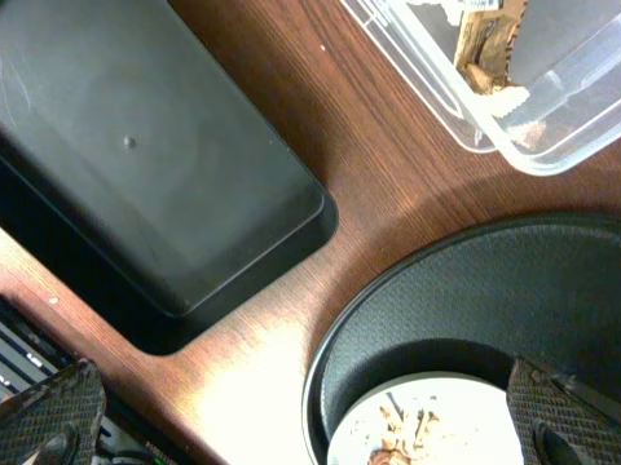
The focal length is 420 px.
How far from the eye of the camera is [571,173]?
29.4 centimetres

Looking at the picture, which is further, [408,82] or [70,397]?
[408,82]

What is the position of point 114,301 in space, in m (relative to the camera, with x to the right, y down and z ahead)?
(-0.151, 0.053, 0.321)

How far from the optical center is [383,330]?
0.343m

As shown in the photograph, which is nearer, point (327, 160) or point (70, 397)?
point (70, 397)

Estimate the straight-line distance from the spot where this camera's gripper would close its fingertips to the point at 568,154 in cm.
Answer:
16.1

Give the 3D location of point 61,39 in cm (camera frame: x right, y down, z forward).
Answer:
(-16.4, -12.8, 27.3)

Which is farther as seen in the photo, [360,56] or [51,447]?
[360,56]

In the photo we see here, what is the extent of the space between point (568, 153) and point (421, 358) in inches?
8.64

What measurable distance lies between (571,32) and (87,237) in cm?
36.5

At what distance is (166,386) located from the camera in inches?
14.87

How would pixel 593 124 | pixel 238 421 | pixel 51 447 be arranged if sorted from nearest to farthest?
1. pixel 51 447
2. pixel 593 124
3. pixel 238 421

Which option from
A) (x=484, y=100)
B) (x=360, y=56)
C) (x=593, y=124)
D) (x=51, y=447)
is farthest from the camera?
(x=360, y=56)

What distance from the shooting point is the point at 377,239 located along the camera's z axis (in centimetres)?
31.8

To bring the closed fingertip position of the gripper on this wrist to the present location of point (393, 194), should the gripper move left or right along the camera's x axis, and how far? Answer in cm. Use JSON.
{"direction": "right", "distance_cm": 6.2}

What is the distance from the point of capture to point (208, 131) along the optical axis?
0.954 feet

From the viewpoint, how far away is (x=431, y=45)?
0.176 metres

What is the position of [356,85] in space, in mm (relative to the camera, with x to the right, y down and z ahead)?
(30, -98, 279)

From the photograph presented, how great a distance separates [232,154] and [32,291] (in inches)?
8.33

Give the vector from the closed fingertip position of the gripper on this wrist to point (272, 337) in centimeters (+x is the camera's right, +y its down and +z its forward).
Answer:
(-3.0, 5.5, 25.8)

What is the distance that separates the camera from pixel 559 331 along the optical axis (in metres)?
0.337

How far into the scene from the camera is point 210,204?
311mm

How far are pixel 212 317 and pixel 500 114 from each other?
0.818ft

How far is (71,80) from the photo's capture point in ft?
0.927

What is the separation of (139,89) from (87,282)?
146mm

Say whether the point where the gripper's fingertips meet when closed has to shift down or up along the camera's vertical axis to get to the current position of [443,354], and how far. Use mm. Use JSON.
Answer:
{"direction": "down", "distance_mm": 68}

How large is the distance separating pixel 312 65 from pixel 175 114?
99 mm
